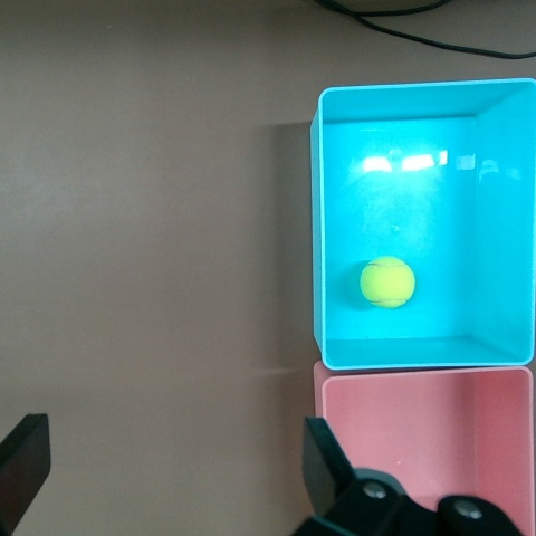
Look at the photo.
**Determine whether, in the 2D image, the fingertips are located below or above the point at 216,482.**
Above.

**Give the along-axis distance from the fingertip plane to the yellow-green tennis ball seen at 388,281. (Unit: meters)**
0.365 m.

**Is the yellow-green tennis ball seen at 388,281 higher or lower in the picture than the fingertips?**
Higher.

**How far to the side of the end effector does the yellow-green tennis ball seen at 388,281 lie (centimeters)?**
Right: 23.5 cm.

